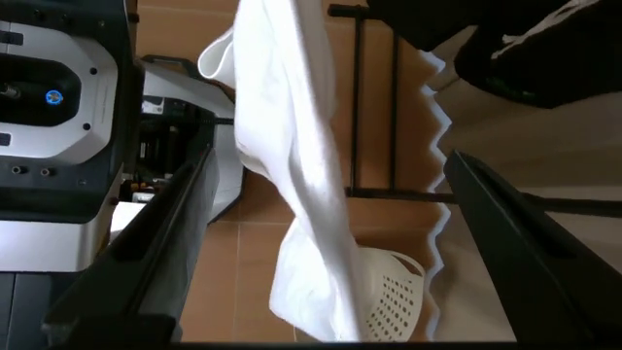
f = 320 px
camera range to the surface at (366, 97) ... 1.3 meters
camera range to the surface at (588, 228) ... 0.7 meters
viewer distance to the surface at (36, 318) ... 0.3 meters
the surface at (366, 97)–the surface at (340, 62) distance ... 0.2 meters
sensor-to-surface at (340, 62) distance ... 1.3 meters
the surface at (252, 322) range from camera ... 1.2 meters
